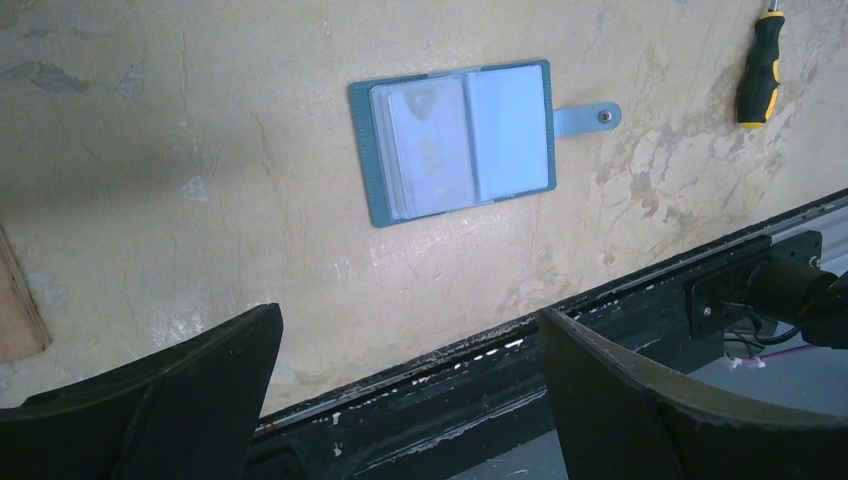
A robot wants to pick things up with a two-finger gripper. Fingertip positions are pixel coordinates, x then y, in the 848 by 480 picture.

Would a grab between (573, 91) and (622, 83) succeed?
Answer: No

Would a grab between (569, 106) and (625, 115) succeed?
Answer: Yes

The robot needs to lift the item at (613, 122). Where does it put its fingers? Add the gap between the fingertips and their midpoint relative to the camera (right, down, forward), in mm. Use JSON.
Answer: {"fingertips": [[566, 123], [626, 106]], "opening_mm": 62, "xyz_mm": [141, -109, 361]}

